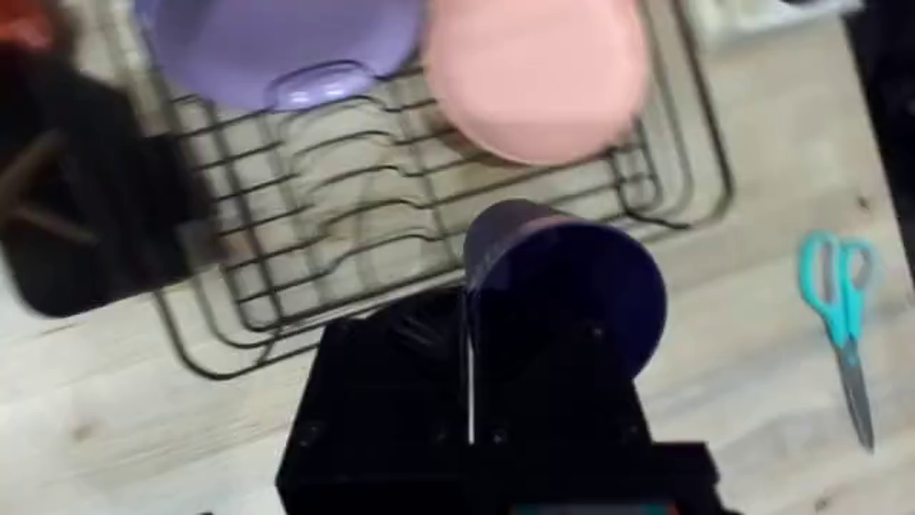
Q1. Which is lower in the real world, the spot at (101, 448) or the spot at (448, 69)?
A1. It's the spot at (101, 448).

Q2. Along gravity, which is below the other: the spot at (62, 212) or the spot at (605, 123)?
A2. It's the spot at (605, 123).

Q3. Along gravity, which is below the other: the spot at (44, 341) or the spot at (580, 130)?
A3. The spot at (44, 341) is lower.

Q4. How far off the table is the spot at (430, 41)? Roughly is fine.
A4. It's 4 cm up.

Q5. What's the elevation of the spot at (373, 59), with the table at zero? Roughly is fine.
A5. Its height is 3 cm.

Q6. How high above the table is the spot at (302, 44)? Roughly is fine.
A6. Its height is 5 cm.

